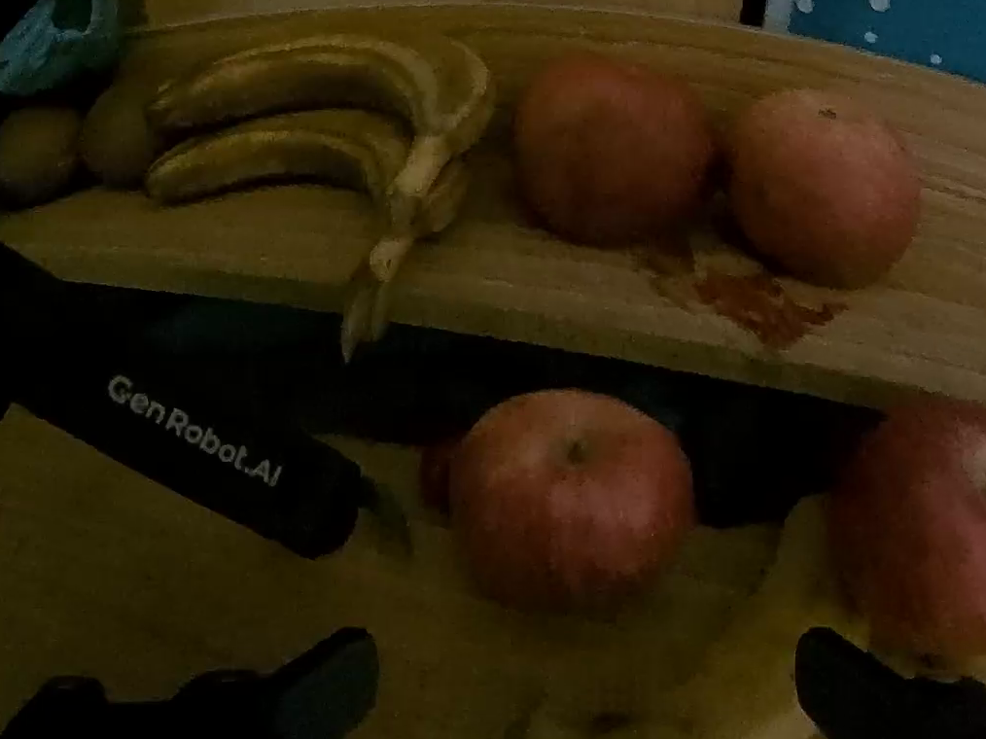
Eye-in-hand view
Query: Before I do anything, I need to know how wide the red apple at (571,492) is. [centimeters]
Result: 6.4 centimeters
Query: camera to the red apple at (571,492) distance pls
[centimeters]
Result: 18.0 centimeters
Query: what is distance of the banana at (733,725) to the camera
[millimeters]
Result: 159 millimeters
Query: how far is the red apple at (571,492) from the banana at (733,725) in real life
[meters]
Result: 0.069 meters
